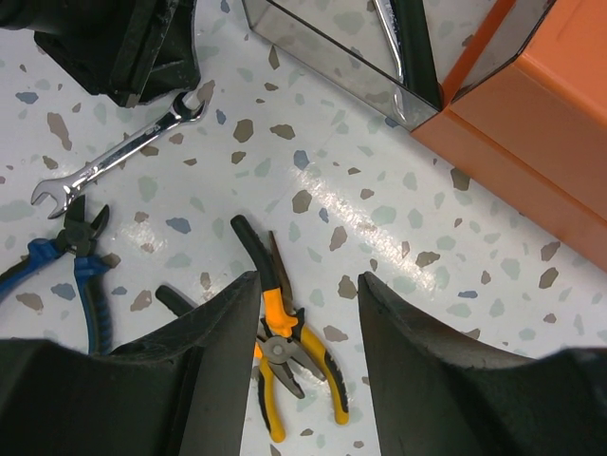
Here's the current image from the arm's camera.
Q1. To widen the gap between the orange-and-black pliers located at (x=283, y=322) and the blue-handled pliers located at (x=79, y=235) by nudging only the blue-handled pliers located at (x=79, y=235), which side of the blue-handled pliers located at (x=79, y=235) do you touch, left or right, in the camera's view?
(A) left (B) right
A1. B

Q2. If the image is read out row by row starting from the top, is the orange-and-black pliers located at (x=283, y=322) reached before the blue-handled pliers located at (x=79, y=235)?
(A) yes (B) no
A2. B

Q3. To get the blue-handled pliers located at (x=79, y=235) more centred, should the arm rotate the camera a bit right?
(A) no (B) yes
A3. A

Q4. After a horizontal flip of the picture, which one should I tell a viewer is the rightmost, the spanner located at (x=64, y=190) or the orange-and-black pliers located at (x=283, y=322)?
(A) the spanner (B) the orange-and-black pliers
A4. A

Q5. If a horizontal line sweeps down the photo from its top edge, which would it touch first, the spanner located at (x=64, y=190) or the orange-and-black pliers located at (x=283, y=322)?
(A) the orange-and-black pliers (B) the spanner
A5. B

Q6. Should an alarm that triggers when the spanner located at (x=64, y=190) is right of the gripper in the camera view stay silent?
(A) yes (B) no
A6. A

